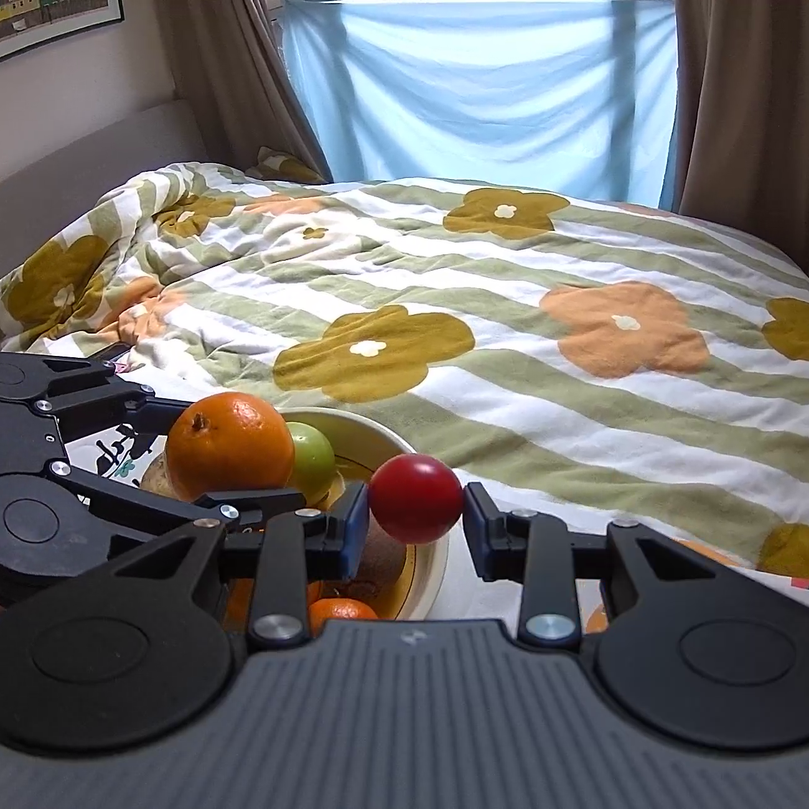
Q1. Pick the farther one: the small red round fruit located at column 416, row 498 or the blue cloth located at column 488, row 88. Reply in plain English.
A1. Of the two, the small red round fruit located at column 416, row 498 and the blue cloth located at column 488, row 88, the farther is the blue cloth.

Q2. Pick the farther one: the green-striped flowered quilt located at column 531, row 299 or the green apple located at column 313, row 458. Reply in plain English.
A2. Of the two, the green-striped flowered quilt located at column 531, row 299 and the green apple located at column 313, row 458, the farther is the green-striped flowered quilt.

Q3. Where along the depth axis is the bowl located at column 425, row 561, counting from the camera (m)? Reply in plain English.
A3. Relative to the camera, the bowl located at column 425, row 561 sits at a depth of 0.232 metres.

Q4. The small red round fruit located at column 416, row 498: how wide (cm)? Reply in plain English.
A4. Measured across, the small red round fruit located at column 416, row 498 comes to 3.1 centimetres.

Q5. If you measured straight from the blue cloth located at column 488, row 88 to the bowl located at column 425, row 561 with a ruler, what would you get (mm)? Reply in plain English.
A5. The actual distance between the blue cloth located at column 488, row 88 and the bowl located at column 425, row 561 is close to 1426 millimetres.

